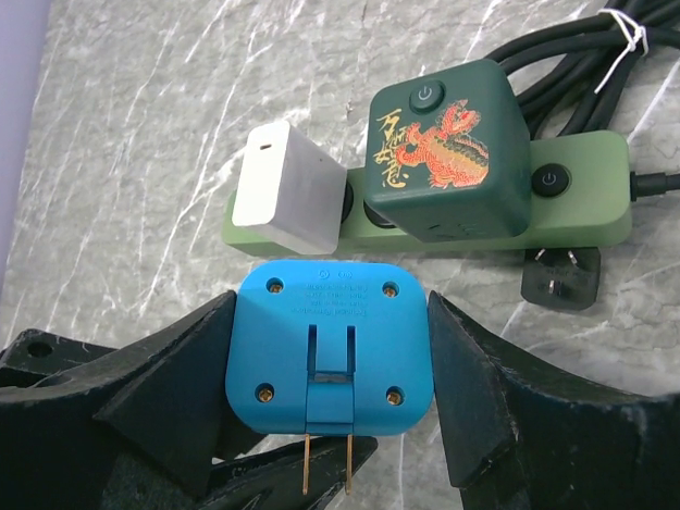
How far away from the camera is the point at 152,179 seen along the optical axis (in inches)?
16.44

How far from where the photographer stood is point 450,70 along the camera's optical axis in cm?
16.3

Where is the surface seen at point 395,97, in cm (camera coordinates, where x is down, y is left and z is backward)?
(-6.5, -2.3, -17.6)

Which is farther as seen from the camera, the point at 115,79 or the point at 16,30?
the point at 16,30

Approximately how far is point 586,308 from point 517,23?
0.169 m

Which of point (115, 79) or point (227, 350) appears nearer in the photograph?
point (227, 350)

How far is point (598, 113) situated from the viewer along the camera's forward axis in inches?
8.07

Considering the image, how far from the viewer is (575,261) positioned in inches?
8.05

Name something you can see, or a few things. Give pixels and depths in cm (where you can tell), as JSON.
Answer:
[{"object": "loose black plug", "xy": [558, 278], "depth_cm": 20.8}, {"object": "blue plug", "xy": [330, 347], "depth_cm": 13.3}, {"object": "green power strip", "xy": [583, 200], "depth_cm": 18.2}, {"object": "white charger", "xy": [289, 189], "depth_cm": 21.1}, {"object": "black cord coil", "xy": [583, 42]}]

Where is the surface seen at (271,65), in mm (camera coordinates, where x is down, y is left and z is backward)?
(-155, 56, -348)

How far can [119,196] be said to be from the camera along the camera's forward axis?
446mm

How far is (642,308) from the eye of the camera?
0.668 ft

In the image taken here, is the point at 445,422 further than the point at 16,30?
No

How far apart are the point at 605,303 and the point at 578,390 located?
0.565 feet

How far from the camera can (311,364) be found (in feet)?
0.441

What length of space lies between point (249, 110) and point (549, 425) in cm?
34.9

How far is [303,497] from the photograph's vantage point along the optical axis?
14.2 cm

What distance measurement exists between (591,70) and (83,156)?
20.05 inches
